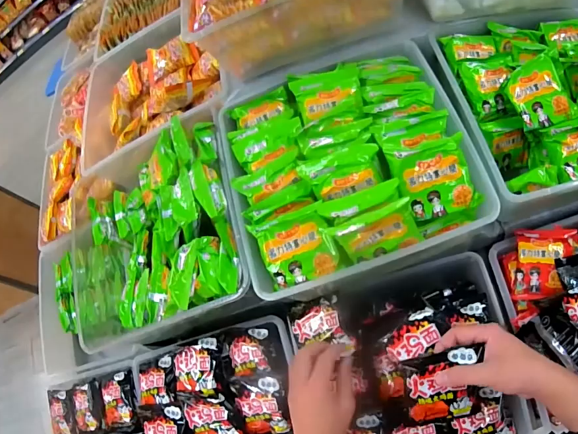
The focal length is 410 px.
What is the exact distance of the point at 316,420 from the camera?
418 mm

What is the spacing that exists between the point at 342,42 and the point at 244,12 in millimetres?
176

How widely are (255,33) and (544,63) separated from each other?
38.8cm

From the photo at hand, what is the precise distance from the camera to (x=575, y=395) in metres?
0.30

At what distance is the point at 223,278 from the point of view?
1.583 feet

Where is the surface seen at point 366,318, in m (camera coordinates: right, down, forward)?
(0.116, 0.153, 0.590)

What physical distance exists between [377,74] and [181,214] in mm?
317

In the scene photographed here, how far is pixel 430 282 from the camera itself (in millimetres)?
627

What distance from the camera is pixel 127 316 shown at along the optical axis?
57.9 cm

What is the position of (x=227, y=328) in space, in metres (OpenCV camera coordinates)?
(-0.099, 0.170, 0.614)

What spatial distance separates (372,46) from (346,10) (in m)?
0.09

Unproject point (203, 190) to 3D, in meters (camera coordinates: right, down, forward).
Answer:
(-0.115, -0.037, 0.537)

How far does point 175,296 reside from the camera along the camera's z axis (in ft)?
1.63

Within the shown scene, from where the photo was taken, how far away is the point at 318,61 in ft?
1.90

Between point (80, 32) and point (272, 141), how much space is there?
116.3 cm

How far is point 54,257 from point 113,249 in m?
0.18

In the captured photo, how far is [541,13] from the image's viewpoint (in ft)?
1.66

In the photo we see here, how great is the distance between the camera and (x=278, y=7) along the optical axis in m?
0.47
